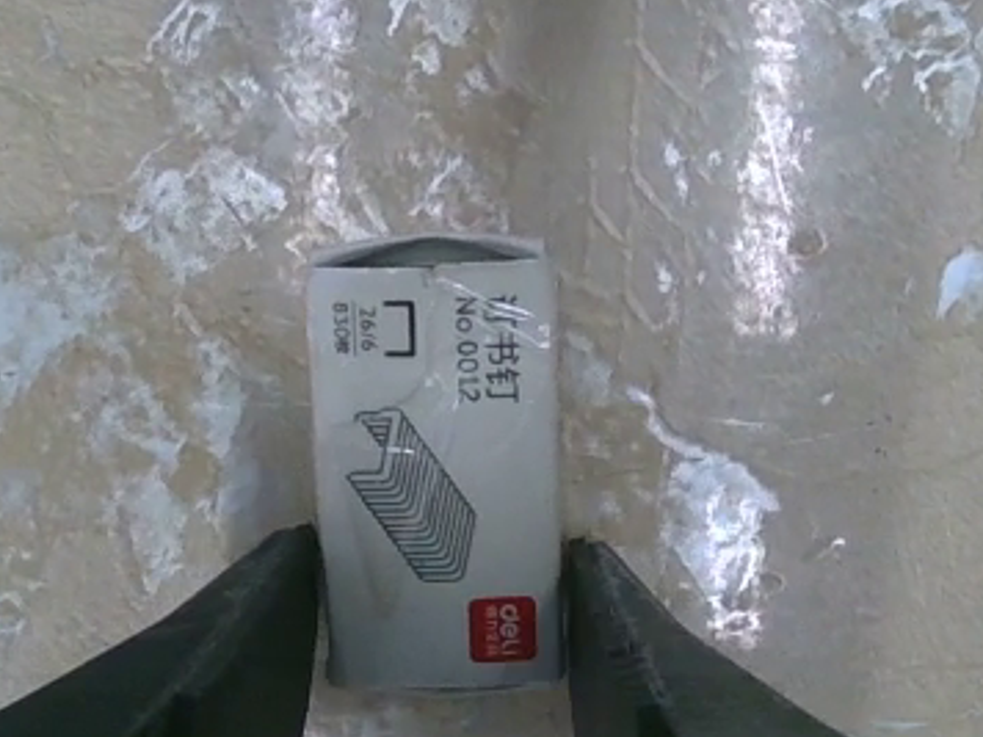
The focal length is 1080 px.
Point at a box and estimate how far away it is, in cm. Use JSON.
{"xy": [432, 327], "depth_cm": 13.0}
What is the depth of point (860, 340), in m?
0.149
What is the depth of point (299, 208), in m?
0.145
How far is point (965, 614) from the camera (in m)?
0.155
